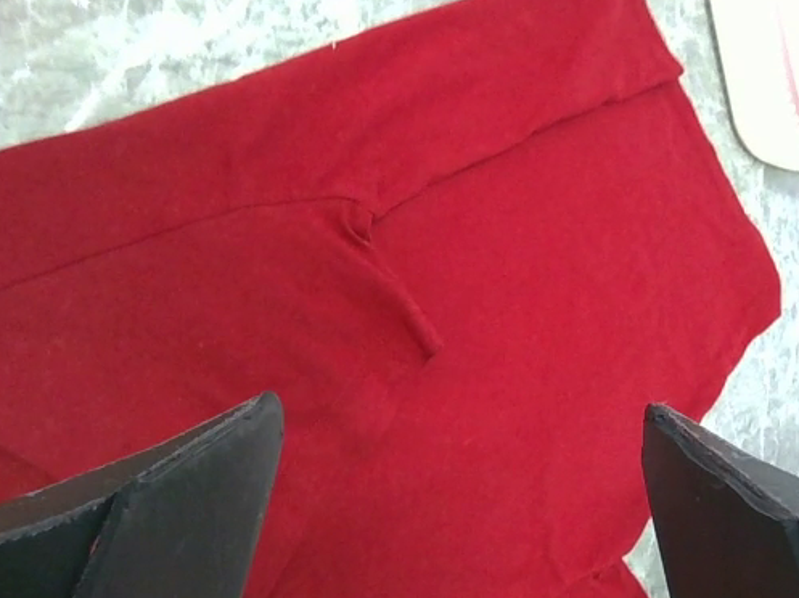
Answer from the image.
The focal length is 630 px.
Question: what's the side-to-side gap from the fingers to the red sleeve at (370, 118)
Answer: Roughly 2.6 inches left.

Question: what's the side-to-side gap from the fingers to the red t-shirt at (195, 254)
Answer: Roughly 5.3 inches left.

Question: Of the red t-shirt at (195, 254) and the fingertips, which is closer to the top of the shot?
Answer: The red t-shirt at (195, 254) is nearer the top of the shot than the fingertips.

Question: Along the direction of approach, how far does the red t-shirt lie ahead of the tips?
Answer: 5.5 inches in the pointing direction.

